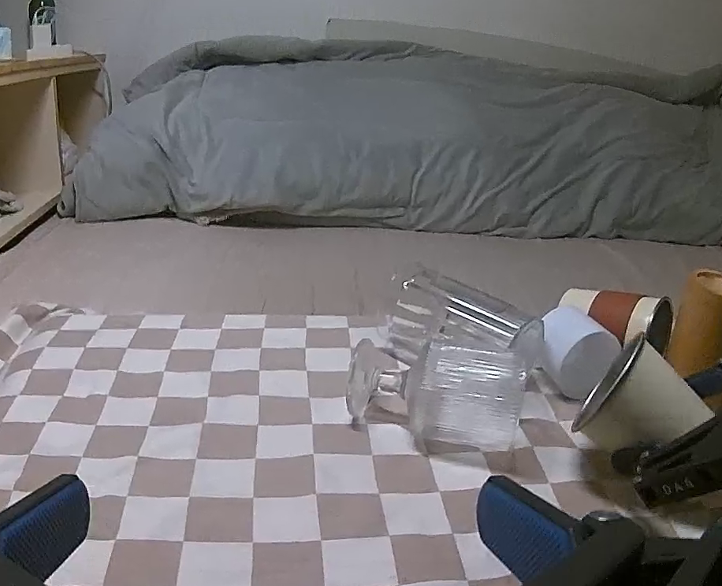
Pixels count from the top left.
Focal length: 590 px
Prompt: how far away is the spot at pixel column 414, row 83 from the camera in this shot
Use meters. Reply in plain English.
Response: The spot at pixel column 414, row 83 sits 1.26 m from the camera.

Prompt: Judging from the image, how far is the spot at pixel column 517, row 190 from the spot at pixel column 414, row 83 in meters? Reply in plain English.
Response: Going straight from the spot at pixel column 517, row 190 to the spot at pixel column 414, row 83 covers 0.33 m.

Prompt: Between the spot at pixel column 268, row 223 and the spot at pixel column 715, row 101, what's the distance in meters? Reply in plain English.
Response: The spot at pixel column 268, row 223 and the spot at pixel column 715, row 101 sit about 1.40 m from each other.

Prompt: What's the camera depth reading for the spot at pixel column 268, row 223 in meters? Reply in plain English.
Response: The distance from the camera to the spot at pixel column 268, row 223 is 1.12 m.

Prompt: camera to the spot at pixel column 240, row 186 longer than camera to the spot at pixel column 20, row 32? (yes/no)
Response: No.

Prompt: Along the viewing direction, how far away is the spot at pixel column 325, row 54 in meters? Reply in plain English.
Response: Relative to the camera, the spot at pixel column 325, row 54 sits at a depth of 1.32 m.

